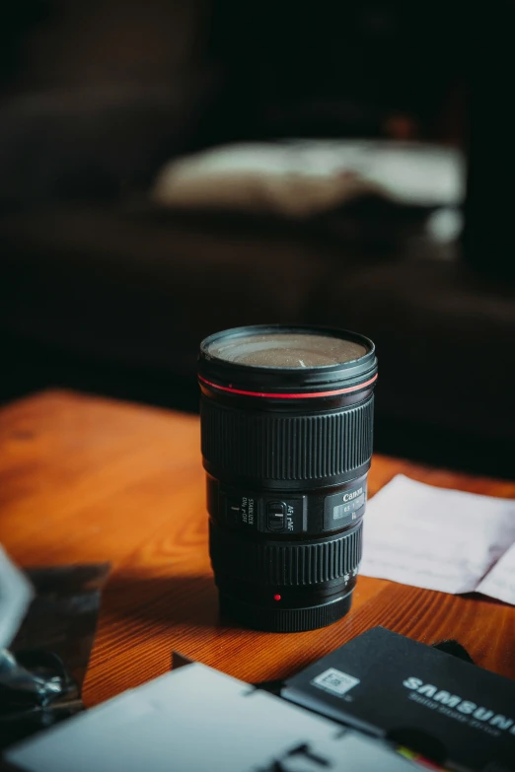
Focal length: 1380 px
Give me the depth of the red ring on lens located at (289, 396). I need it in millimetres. 622 mm.
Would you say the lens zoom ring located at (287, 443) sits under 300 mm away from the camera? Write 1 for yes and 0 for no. 0
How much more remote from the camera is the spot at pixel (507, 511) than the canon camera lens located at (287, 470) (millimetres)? 181 mm.
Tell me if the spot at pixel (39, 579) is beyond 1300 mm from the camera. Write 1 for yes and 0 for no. 0
